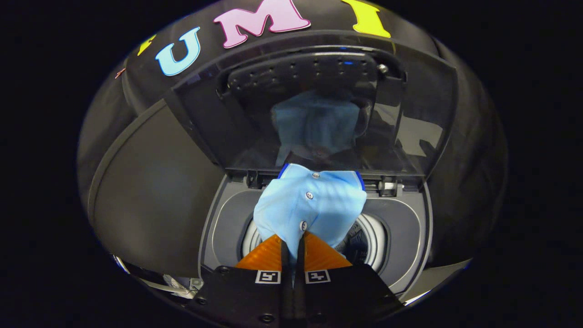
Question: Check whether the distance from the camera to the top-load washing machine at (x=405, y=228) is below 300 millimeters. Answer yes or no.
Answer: yes

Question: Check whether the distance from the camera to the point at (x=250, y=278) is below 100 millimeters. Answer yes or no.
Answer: yes

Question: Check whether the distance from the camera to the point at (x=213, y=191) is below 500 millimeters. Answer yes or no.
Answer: yes

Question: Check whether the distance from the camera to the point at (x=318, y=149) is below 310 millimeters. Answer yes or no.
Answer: yes

